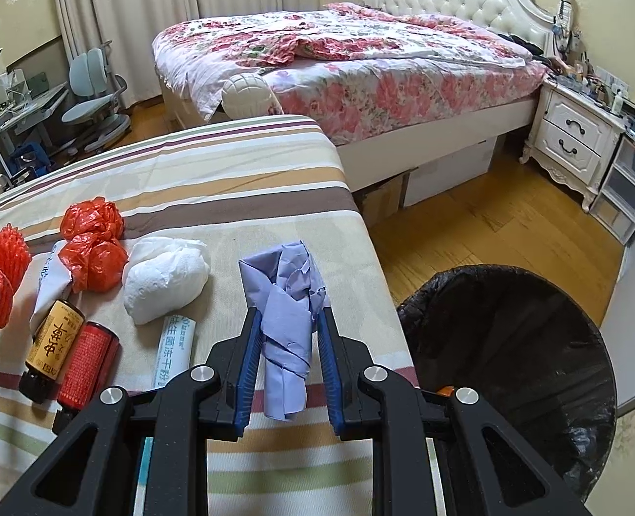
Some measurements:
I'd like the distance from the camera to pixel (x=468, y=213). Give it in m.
The camera is separated from pixel (x=468, y=213) by 1.163 m.
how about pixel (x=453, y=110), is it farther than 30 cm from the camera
Yes.
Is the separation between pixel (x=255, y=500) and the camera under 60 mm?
No.
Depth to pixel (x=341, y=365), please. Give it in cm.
Measured from the camera, pixel (x=341, y=365) is 8.5 cm away.
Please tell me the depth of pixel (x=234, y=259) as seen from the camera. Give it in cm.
In this image, the depth of pixel (x=234, y=259) is roughly 19.2 cm.
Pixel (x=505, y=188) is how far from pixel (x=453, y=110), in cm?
Pixel (x=453, y=110) and pixel (x=505, y=188) are 66.2 cm apart.
